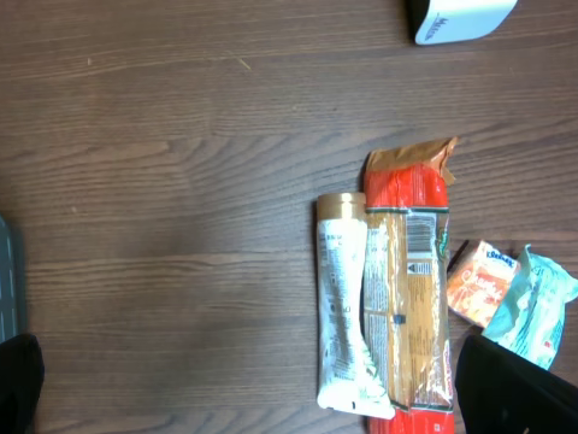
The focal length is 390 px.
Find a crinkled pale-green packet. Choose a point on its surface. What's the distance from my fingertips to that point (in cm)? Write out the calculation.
Where the fingertips would meet: pixel (239, 357), depth: about 9.5 cm
Crinkled pale-green packet: pixel (524, 329), depth: about 37.1 cm
Ahead = object depth - fingertip depth = 37.1 - 9.5 = 27.6 cm
Right of the fingertips: about 27.0 cm
Down from the fingertips: about 7.3 cm
Straight-line distance = sqrt(ahead^2 + right^2 + down^2) = sqrt(27.6^2 + 27.0^2 + 7.3^2) = 39.3 cm
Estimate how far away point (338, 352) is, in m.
0.371
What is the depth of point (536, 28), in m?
0.434
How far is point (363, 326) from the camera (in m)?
0.375
